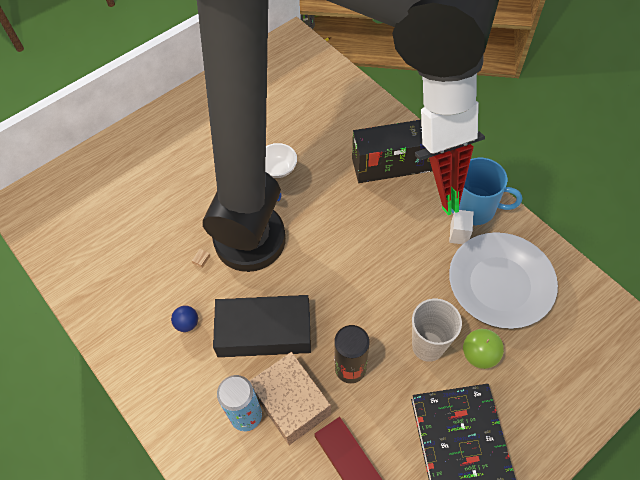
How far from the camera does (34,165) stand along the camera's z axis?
50.90 inches

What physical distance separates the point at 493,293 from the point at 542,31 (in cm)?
154.9

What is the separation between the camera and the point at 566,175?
2001mm

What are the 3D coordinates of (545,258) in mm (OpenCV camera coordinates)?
(406, 33, 1143)

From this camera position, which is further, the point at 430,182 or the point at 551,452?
the point at 430,182

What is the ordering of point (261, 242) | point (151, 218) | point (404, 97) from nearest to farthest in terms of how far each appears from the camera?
point (261, 242), point (151, 218), point (404, 97)

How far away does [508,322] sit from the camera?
1.090 m

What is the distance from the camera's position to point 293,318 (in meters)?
1.070

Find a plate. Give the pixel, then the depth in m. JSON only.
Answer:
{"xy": [503, 280], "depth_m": 1.146}

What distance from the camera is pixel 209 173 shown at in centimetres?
128.6

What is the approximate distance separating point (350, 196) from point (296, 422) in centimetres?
46.8

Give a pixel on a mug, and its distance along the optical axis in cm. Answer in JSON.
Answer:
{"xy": [486, 184], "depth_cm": 122.6}

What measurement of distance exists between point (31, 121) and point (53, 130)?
54mm

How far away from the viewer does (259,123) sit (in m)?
0.858

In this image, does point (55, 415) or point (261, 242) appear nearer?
point (261, 242)

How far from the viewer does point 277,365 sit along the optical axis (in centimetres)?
101.8

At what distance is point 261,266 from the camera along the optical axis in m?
1.160

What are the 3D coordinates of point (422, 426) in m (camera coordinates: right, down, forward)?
(0.161, 0.294, 1.000)

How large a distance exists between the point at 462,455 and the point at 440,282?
30.8 cm
